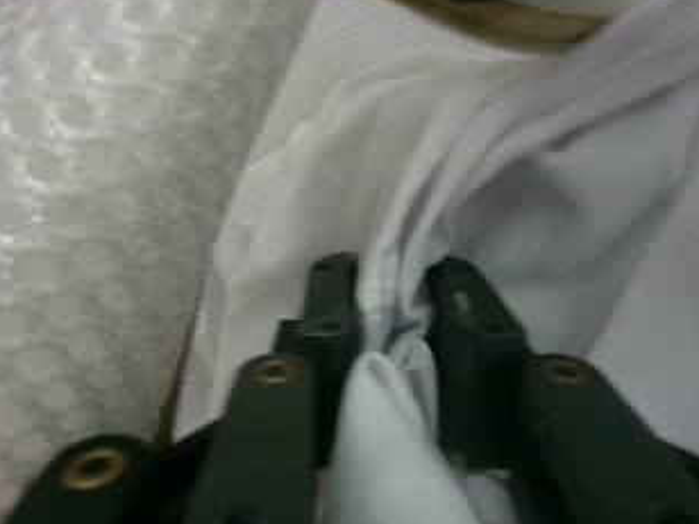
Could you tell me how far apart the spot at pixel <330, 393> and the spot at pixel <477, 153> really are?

5.2 cm.

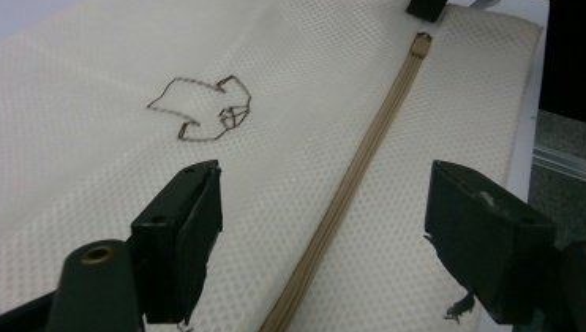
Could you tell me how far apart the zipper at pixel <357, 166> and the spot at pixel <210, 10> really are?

21.7 cm.

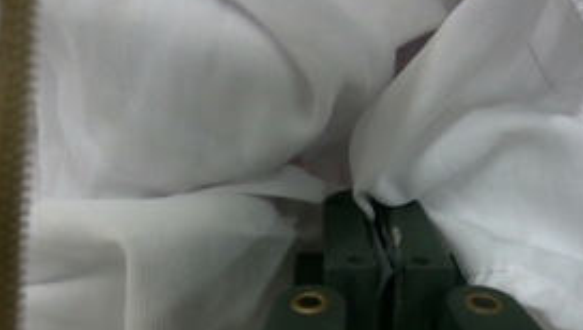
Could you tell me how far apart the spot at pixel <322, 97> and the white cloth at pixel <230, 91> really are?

1.9 cm.

